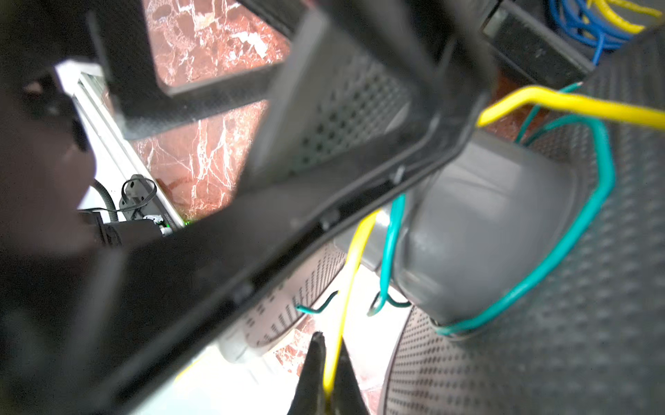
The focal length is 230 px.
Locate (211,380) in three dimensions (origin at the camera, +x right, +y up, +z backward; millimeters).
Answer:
(-158, -227, -331)

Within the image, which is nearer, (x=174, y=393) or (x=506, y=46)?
(x=506, y=46)

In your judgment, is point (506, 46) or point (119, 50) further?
point (506, 46)

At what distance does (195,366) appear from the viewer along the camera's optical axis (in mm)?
341

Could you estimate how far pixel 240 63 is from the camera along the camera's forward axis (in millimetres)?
278

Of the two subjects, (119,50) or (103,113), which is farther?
(103,113)

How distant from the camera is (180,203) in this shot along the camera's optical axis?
335mm

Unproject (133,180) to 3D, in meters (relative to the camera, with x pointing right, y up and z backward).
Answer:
(-0.285, 0.041, -0.351)

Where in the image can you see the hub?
(486, 215)

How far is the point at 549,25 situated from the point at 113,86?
26.1 centimetres

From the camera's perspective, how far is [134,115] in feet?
0.265

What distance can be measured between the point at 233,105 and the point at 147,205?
34.3 centimetres

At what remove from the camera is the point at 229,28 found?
0.280m

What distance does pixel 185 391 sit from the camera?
355 millimetres

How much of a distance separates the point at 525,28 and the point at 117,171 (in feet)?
1.716

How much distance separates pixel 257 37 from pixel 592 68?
0.934ft

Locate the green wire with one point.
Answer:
(590,215)

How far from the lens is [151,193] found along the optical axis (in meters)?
0.346

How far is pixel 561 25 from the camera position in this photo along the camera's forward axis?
0.160m
